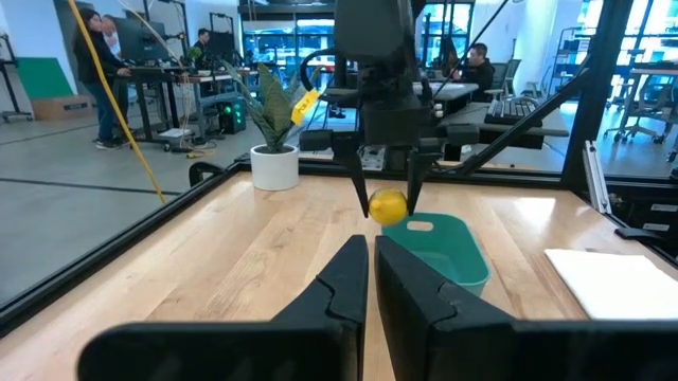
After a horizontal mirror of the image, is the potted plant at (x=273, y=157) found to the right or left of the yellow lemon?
right
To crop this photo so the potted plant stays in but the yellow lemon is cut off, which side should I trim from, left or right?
right
